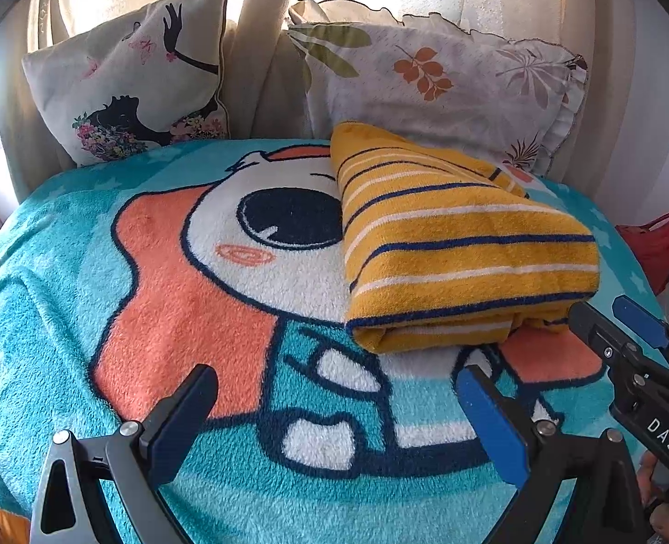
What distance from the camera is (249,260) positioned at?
22.2 cm

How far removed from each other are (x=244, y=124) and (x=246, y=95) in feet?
0.181

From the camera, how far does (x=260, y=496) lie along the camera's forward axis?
0.110 meters

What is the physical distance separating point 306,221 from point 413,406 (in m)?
0.181

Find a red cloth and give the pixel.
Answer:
(659, 245)

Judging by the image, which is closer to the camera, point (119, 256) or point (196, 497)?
point (196, 497)

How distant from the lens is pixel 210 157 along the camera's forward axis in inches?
13.70

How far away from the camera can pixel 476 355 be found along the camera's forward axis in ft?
0.580

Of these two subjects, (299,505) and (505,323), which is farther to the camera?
(505,323)

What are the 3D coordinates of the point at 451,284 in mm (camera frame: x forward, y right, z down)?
(154, 67, 7)

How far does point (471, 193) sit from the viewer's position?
16.9 cm

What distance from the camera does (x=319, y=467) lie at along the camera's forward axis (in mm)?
124

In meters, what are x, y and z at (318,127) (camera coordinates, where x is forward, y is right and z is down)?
(0.402, -0.026, -0.224)

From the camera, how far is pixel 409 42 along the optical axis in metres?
0.273

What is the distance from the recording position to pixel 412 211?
0.560 feet

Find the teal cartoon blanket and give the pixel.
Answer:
[62,296]

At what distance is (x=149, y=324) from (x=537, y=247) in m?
0.276

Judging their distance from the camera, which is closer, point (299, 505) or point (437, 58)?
point (299, 505)

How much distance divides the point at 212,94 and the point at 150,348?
0.354 meters
